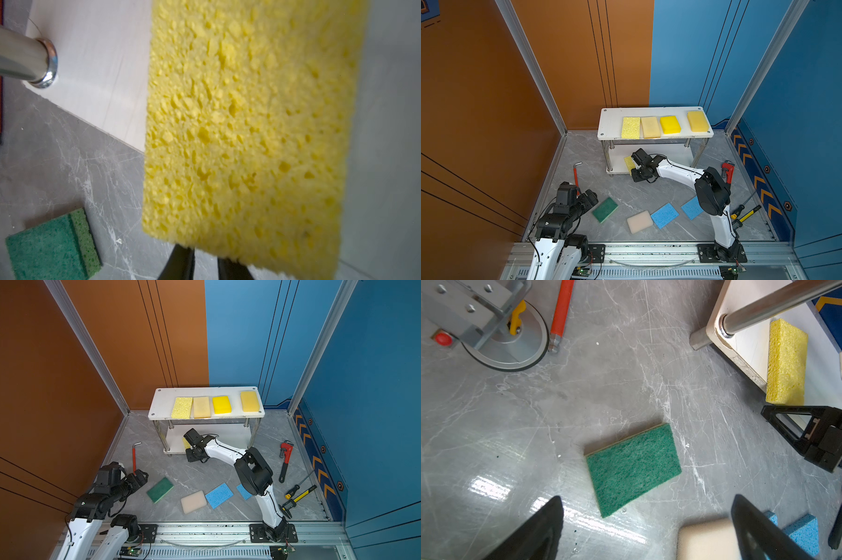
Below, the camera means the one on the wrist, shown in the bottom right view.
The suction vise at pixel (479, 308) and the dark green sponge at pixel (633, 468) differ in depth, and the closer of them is the suction vise.
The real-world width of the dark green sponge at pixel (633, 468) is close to 7.0 centimeters.
